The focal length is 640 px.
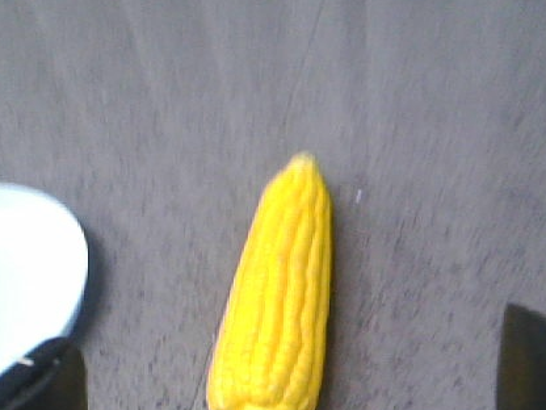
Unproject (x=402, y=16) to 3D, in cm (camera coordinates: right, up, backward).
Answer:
(11.5, 16.8, -57.5)

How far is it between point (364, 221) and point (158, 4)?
1.213 ft

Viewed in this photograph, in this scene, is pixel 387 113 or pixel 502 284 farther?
pixel 387 113

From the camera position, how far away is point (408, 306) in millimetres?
344

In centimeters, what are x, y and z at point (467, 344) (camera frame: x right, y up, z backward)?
(9.8, -7.0, -32.4)

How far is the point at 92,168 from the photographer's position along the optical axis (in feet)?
1.512

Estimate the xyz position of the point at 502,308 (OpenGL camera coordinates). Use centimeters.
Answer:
(12.0, -5.4, -33.8)

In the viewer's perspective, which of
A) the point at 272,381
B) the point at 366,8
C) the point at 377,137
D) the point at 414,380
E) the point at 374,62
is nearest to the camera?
the point at 272,381

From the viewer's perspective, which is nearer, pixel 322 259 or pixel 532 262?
pixel 322 259

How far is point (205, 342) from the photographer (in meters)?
0.342

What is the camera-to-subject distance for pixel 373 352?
0.326 m

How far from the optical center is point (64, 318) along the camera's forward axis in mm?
340

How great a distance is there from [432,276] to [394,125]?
14.0 cm

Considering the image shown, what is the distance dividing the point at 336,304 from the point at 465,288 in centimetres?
7.0

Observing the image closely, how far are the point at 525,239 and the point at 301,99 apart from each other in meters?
0.204

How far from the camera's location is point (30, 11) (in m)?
0.664

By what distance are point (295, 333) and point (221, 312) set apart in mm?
79

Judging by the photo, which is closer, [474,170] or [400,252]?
[400,252]

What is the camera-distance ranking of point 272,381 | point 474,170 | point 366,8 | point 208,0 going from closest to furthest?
1. point 272,381
2. point 474,170
3. point 366,8
4. point 208,0

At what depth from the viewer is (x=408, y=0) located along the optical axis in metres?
0.598

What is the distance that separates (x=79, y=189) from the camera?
446mm

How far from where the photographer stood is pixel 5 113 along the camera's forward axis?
0.525m

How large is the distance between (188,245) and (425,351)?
0.155m
